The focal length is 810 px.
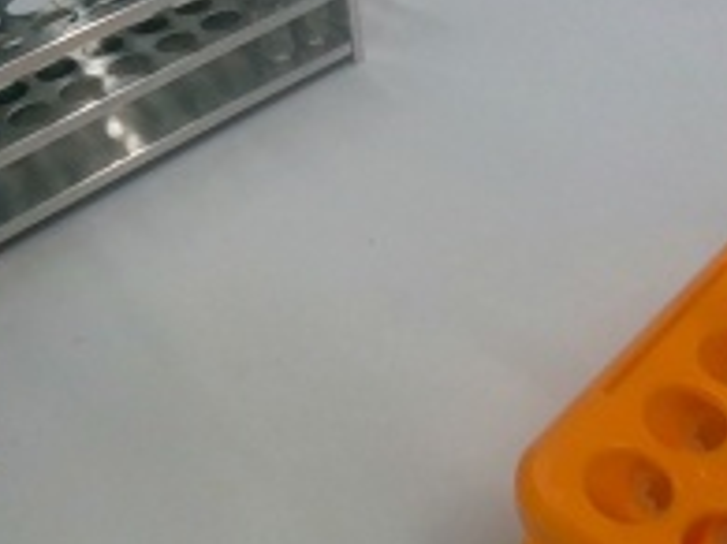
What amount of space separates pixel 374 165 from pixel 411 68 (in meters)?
0.07

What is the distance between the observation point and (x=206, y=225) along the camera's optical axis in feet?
1.06

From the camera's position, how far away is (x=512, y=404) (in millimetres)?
248

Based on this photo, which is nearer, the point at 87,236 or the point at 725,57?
the point at 87,236

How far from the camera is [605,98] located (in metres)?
0.36

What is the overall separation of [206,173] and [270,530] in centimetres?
17.4

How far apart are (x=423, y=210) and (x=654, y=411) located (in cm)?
14.7

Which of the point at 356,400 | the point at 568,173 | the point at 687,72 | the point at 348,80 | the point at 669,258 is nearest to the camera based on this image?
the point at 356,400

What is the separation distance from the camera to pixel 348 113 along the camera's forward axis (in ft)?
1.21

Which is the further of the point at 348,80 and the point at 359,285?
the point at 348,80

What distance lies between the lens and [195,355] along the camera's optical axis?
10.79 inches

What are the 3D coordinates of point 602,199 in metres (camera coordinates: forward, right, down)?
(0.310, 0.089, -0.027)

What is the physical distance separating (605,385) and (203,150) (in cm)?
22.7

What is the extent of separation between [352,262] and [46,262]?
4.88 inches

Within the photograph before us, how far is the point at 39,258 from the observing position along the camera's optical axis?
319 mm

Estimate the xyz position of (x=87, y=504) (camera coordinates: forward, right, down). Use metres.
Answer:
(0.235, -0.083, 0.070)

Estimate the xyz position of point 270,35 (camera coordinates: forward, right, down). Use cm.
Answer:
(36.9, -4.3, -10.7)

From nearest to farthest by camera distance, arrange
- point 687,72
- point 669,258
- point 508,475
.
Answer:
point 508,475, point 669,258, point 687,72

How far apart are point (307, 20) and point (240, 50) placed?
0.04 metres

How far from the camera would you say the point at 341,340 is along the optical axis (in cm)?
27.2

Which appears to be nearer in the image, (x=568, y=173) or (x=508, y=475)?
(x=508, y=475)

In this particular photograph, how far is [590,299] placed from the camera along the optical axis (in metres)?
0.28

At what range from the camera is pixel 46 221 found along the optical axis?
1.103ft
